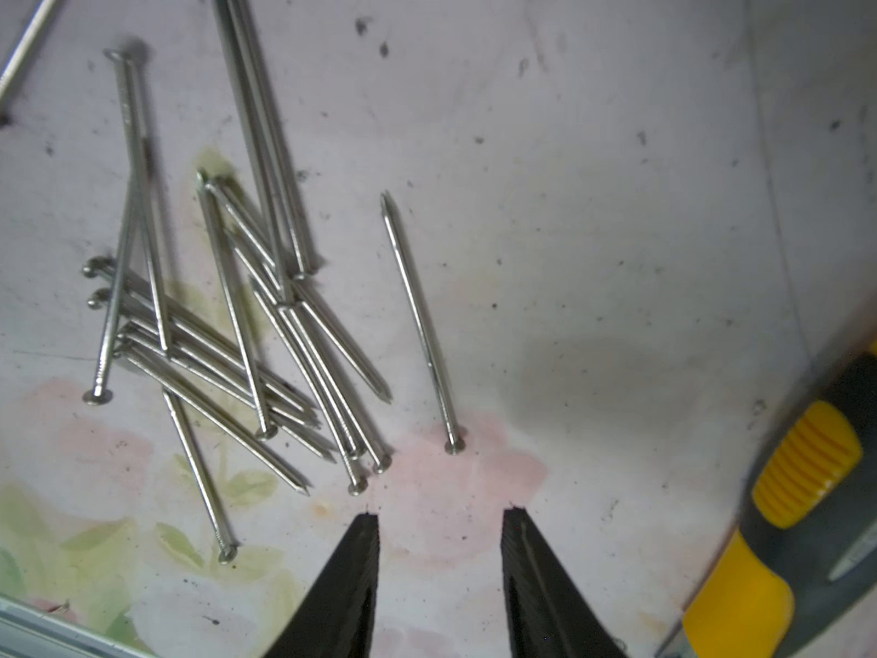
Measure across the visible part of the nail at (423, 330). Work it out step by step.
True size ≈ 7.7 cm
Opposite edges: (385, 191), (457, 453)
Size in the image = √((457 - 385)² + (453 - 191)²) = 272 px
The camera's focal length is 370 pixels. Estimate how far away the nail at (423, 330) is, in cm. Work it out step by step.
Depth = focal length × true size / size in the image = 370 × 7.7 / 272 = 10.5 cm
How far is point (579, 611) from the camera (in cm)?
6.4
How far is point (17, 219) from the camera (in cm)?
10.6
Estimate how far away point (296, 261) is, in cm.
10.3
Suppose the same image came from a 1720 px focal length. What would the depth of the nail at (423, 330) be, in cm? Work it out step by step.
Depth = focal length × true size / size in the image = 1720 × 7.7 / 272 = 48.7 cm
